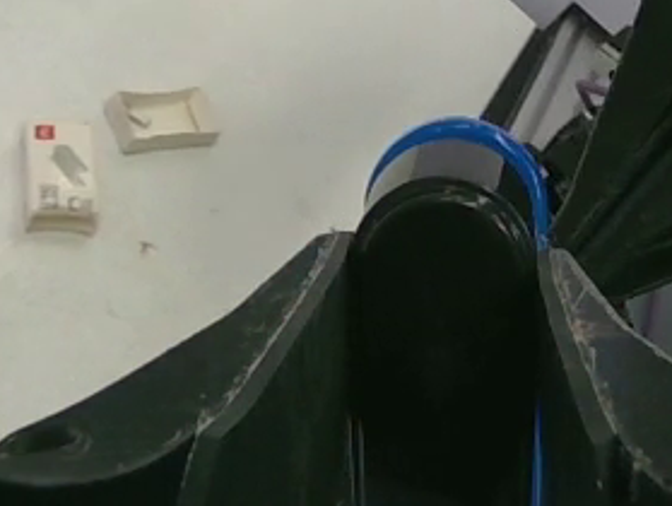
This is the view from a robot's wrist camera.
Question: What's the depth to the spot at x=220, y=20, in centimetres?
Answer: 58.1cm

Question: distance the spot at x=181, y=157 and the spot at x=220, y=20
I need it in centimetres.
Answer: 11.2cm

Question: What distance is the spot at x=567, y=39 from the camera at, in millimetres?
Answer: 781mm

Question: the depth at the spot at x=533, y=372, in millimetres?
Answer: 91mm

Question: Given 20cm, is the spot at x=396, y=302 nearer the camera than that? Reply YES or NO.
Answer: YES

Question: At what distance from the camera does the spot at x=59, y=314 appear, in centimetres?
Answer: 43.9cm

